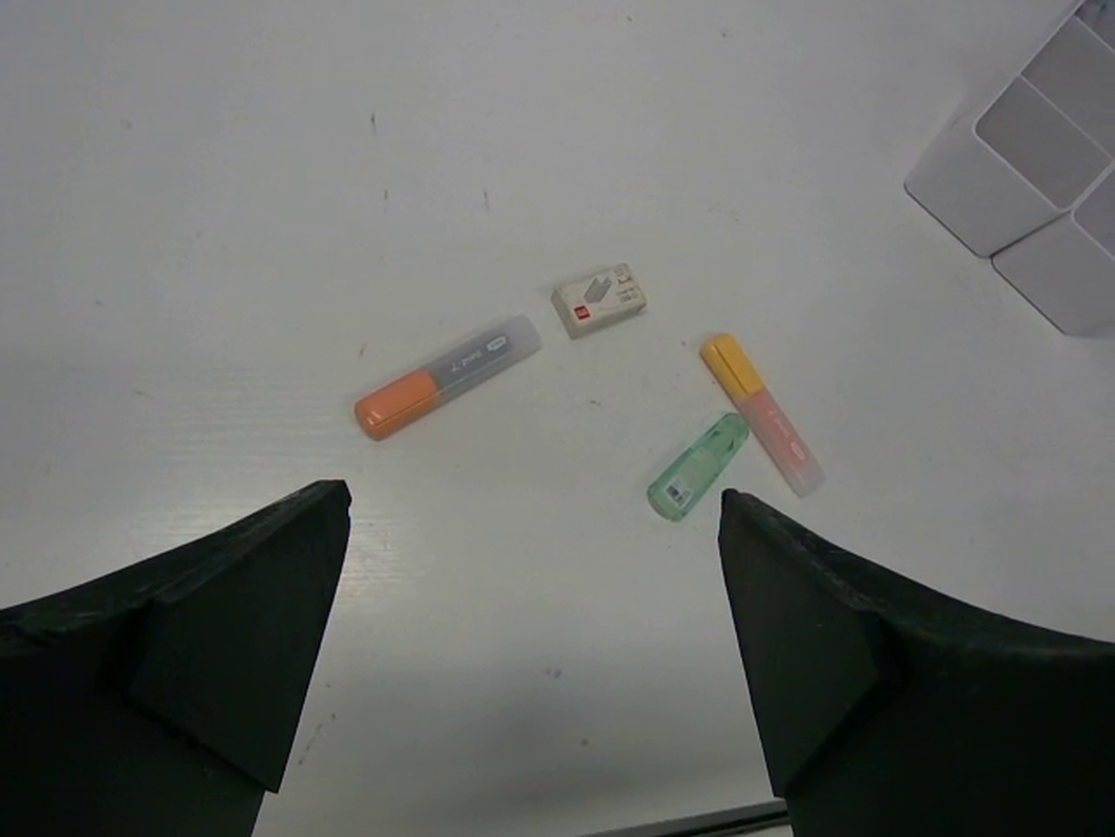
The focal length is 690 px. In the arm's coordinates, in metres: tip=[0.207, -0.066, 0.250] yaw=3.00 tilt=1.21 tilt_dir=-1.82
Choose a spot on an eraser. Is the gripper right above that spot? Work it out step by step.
Eraser: at (600, 300)
Spot straight below the gripper: (428, 588)
Gap right in the image ~ 0.093 m
Gap up in the image ~ 0.177 m
Image right, in the arm's axes = (cos(yaw), sin(yaw)) = (cos(3.00), sin(3.00)) = (-0.990, 0.141)
Image up, in the arm's axes = (-sin(yaw), cos(yaw)) = (-0.141, -0.990)
Move = gap right * image right + gap up * image up = 0.093 * (-0.990, 0.141) + 0.177 * (-0.141, -0.990) = (-0.117, -0.162) m
New position = tip + move = (0.207, -0.066) + (-0.117, -0.162) = (0.090, -0.228) m
Distance to move = sqrt((-0.117)**2 + (-0.162)**2) = 0.200 m
Lined up (within 0.02 m)? 0.200 >= 0.02, so no
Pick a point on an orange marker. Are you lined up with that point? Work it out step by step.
Orange marker: at (445, 379)
Spot straight below the gripper: (428, 588)
Gap right in the image ~ 0.001 m
Gap up in the image ~ 0.116 m
Image right, in the arm's axes = (cos(yaw), sin(yaw)) = (cos(3.00), sin(3.00)) = (-0.990, 0.141)
Image up, in the arm's axes = (-sin(yaw), cos(yaw)) = (-0.141, -0.990)
Move = gap right * image right + gap up * image up = 0.001 * (-0.990, 0.141) + 0.116 * (-0.141, -0.990) = (-0.017, -0.115) m
New position = tip + move = (0.207, -0.066) + (-0.017, -0.115) = (0.190, -0.181) m
Distance to move = sqrt((-0.017)**2 + (-0.115)**2) = 0.116 m
Lined up (within 0.02 m)? 0.116 >= 0.02, so no
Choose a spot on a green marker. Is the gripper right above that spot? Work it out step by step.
Green marker: at (697, 468)
Spot straight below the gripper: (428, 588)
Gap right in the image ~ 0.156 m
Gap up in the image ~ 0.075 m
Image right, in the arm's axes = (cos(yaw), sin(yaw)) = (cos(3.00), sin(3.00)) = (-0.990, 0.141)
Image up, in the arm's axes = (-sin(yaw), cos(yaw)) = (-0.141, -0.990)
Move = gap right * image right + gap up * image up = 0.156 * (-0.990, 0.141) + 0.075 * (-0.141, -0.990) = (-0.165, -0.052) m
New position = tip + move = (0.207, -0.066) + (-0.165, -0.052) = (0.042, -0.118) m
Distance to move = sqrt((-0.165)**2 + (-0.052)**2) = 0.173 m
Lined up (within 0.02 m)? 0.173 >= 0.02, so no
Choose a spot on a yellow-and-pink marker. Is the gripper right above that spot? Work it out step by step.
Yellow-and-pink marker: at (758, 414)
Spot straight below the gripper: (428, 588)
Gap right in the image ~ 0.202 m
Gap up in the image ~ 0.115 m
Image right, in the arm's axes = (cos(yaw), sin(yaw)) = (cos(3.00), sin(3.00)) = (-0.990, 0.141)
Image up, in the arm's axes = (-sin(yaw), cos(yaw)) = (-0.141, -0.990)
Move = gap right * image right + gap up * image up = 0.202 * (-0.990, 0.141) + 0.115 * (-0.141, -0.990) = (-0.216, -0.085) m
New position = tip + move = (0.207, -0.066) + (-0.216, -0.085) = (-0.009, -0.151) m
Distance to move = sqrt((-0.216)**2 + (-0.085)**2) = 0.232 m
Lined up (within 0.02 m)? 0.232 >= 0.02, so no
